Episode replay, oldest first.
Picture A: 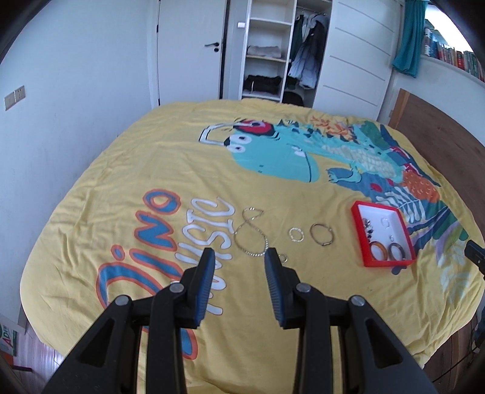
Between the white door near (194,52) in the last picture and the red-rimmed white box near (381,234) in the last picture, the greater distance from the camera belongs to the white door.
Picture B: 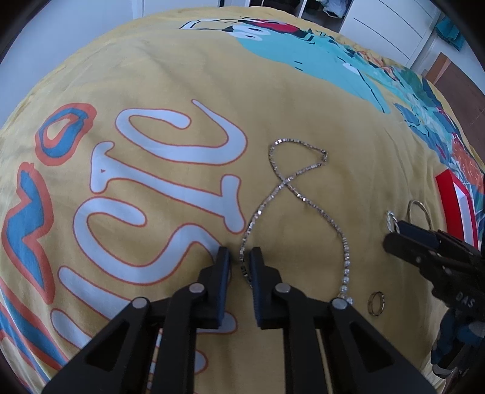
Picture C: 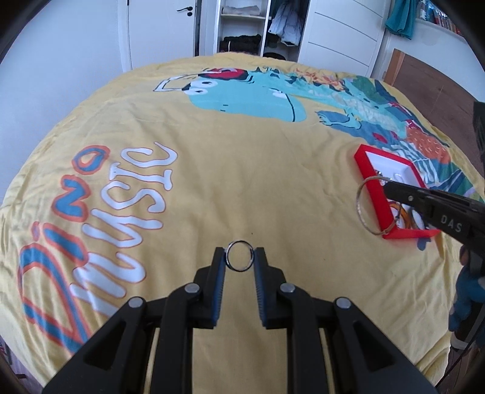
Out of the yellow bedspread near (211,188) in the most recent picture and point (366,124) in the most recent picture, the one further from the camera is point (366,124) in the most recent picture.
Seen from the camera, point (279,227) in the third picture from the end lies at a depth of 44.7cm.
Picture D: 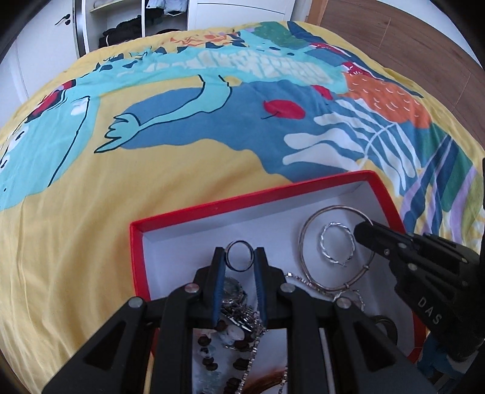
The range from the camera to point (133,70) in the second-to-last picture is 72.7cm.
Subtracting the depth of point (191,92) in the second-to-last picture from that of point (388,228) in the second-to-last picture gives -23.1cm.
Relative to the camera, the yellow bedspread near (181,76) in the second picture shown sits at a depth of 15.5cm.
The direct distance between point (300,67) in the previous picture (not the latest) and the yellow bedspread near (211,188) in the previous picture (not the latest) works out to 108.8cm.
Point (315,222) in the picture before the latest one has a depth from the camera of 24.6cm.
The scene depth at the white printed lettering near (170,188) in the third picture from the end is 10.9cm.
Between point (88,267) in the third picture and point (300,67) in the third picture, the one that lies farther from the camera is point (300,67) in the third picture.
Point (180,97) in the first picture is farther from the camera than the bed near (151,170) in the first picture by 132.7cm.
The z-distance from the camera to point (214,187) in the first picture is 51.7cm.
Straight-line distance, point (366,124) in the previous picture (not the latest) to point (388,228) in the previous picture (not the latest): 43.7cm.
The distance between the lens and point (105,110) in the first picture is 119.0cm.
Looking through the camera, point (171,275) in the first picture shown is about 32.4cm away.
